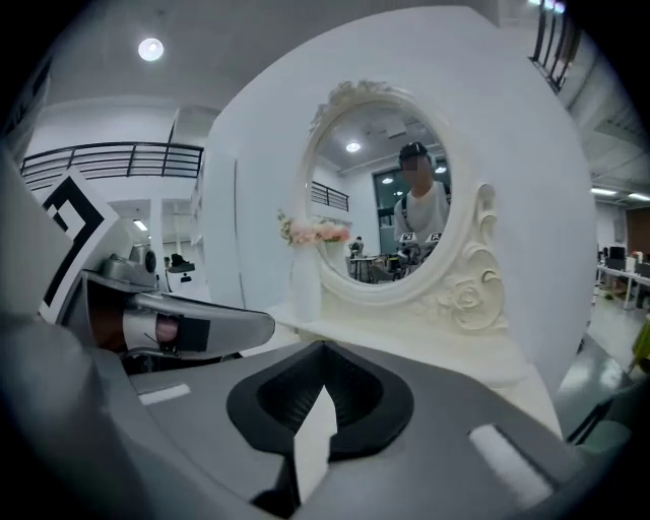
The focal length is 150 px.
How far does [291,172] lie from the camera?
616mm

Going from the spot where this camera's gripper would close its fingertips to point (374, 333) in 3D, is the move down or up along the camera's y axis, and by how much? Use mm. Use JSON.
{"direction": "down", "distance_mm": 123}

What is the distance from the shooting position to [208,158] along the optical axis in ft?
2.783

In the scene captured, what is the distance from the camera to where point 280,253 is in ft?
2.373

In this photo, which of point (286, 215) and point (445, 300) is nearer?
point (445, 300)

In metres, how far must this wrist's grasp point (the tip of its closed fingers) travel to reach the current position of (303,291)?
0.352

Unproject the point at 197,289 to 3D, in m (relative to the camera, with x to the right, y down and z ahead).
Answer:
(-1.363, 0.285, 1.388)

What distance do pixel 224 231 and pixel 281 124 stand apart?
2.548 feet

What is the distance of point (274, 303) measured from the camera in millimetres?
811

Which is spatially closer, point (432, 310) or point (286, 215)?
point (432, 310)

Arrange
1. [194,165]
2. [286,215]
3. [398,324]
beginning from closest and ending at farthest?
[398,324]
[286,215]
[194,165]

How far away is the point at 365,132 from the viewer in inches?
15.18

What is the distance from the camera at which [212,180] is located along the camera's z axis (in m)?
0.889

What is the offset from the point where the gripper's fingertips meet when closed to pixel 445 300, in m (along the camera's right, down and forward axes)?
(0.286, 0.030, 0.184)

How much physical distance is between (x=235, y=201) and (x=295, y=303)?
3.270 feet

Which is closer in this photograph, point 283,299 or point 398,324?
point 398,324

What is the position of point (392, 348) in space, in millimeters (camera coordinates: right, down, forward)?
(147, 180, 284)

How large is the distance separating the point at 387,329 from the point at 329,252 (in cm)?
32.5

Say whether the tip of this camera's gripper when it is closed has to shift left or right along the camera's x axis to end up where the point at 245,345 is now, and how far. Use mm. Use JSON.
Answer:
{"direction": "left", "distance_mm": 46}

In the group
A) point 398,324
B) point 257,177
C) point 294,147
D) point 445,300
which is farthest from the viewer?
point 257,177

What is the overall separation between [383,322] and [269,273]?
0.631m

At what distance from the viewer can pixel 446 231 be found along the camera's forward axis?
27.9 centimetres

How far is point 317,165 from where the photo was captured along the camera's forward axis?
501 mm

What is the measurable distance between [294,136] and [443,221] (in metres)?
0.705

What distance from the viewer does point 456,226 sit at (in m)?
0.261

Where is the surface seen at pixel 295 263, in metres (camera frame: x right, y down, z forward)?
(-0.085, -0.001, 0.464)

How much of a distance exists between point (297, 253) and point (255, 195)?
25.06 inches
